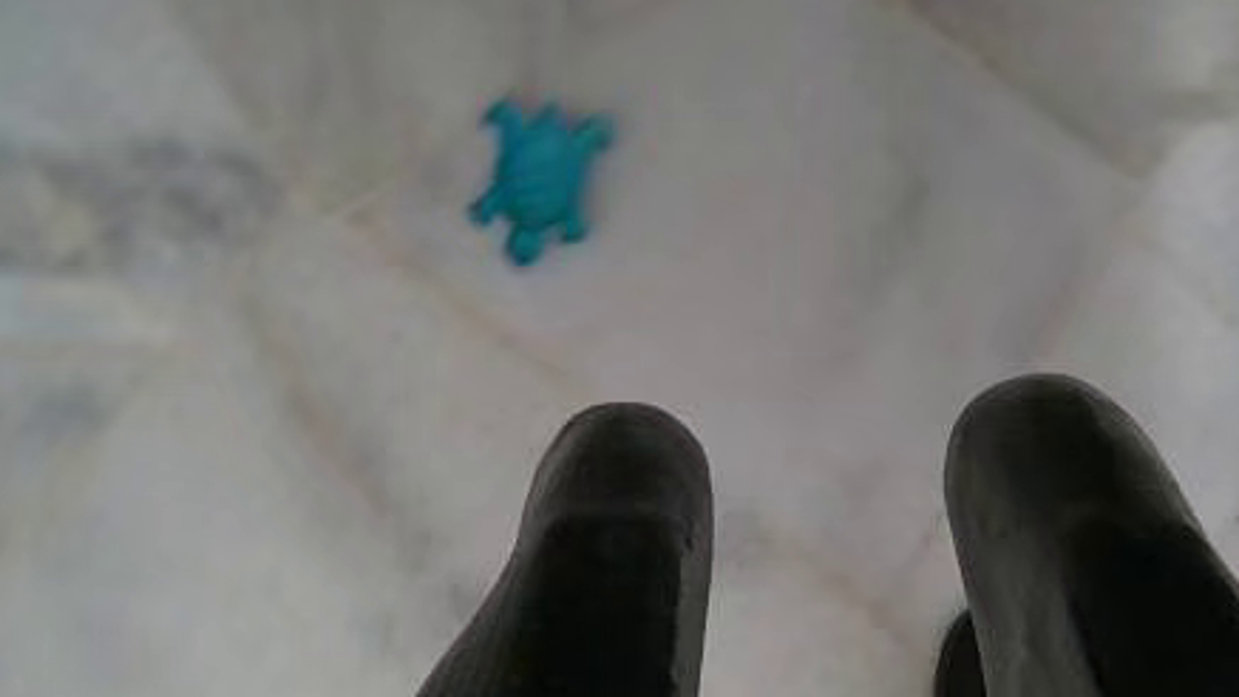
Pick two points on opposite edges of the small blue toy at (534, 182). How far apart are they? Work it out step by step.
True span ~ 9.0 cm
Edge pixels: (515, 261), (553, 107)
Apparent span = sqrt((553 - 515)**2 + (261 - 107)**2) = 159 px
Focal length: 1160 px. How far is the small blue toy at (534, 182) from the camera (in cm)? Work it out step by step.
Depth = focal length * true span / apparent span = 1160 * 9.0 / 159 = 65.7 cm
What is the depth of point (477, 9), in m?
0.68
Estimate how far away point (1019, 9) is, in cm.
68.1
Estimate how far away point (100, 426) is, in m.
0.66
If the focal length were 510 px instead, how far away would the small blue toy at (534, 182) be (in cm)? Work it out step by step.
Depth = focal length * true span / apparent span = 510 * 9.0 / 159 = 28.9 cm
